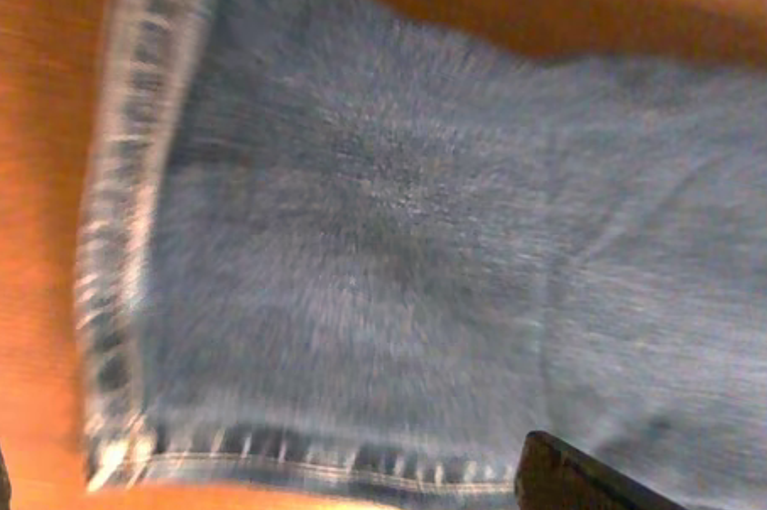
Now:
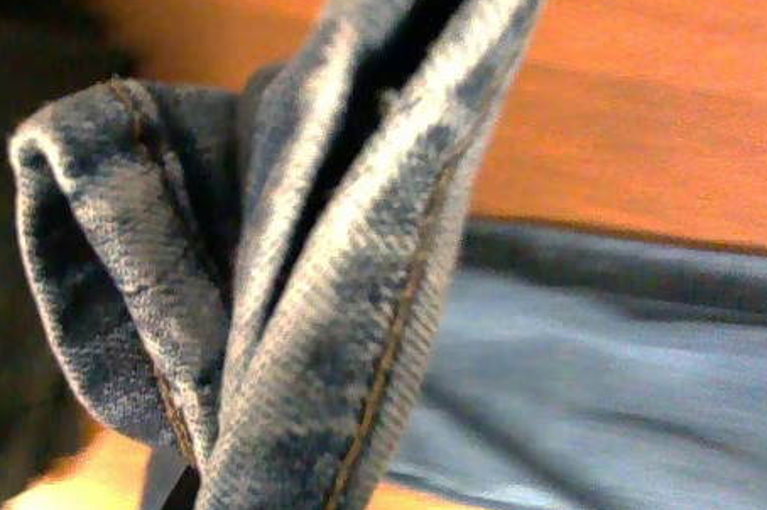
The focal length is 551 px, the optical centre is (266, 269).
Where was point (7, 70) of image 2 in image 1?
out of view
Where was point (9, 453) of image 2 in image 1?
out of view
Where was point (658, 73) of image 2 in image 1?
out of view
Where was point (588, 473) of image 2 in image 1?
[583, 439]
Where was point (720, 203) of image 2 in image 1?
out of view
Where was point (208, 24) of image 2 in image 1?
out of view
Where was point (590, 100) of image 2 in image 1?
out of view
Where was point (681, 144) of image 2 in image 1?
out of view
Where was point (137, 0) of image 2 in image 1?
out of view
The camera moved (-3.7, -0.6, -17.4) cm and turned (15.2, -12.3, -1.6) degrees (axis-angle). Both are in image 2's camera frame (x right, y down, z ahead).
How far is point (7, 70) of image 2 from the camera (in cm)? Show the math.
Same point in image 1: out of view, so can't triangulate
Depth ≈ 31.7 cm
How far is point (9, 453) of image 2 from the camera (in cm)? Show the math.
Same point in image 1: out of view, so can't triangulate
Depth ≈ 31.6 cm
